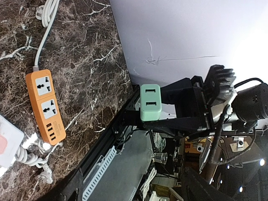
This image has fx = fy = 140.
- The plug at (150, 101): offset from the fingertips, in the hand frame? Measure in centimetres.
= right by 2.2, up by 1.4, forward by 9.9
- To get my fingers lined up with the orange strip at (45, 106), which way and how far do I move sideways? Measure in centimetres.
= left by 17.5
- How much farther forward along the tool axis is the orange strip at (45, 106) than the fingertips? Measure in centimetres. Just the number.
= 16.5
